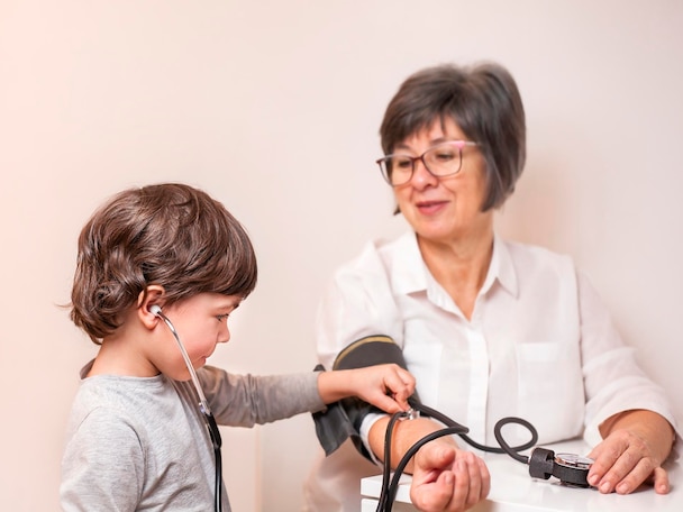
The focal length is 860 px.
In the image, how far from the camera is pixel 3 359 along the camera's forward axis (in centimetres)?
171

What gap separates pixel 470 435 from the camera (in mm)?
1441

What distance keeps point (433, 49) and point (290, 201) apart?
504 millimetres

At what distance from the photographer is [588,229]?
2.02 meters

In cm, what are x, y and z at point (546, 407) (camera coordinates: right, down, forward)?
(36, 26, 150)

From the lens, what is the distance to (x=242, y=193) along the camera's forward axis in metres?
1.99

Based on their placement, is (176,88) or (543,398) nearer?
(543,398)

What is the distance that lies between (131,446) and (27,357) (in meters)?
0.84

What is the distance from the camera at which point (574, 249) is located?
203 centimetres

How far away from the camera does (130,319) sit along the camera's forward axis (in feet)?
3.46

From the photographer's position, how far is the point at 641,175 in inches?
78.2

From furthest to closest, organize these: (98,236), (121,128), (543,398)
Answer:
(121,128) > (543,398) > (98,236)

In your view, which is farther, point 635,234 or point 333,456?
point 635,234

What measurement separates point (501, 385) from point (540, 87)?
2.81 feet

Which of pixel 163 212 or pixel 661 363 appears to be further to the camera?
pixel 661 363

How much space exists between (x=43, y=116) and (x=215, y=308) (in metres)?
0.90

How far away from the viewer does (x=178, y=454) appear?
3.44 ft

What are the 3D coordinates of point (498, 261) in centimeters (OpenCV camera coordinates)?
(29, 1, 157)

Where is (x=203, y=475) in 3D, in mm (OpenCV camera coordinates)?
(-177, 282, 1101)

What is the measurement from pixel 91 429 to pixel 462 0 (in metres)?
1.48

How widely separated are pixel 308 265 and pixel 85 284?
3.46 feet

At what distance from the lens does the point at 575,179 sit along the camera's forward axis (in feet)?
6.64

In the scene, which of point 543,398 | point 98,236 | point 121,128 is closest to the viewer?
point 98,236
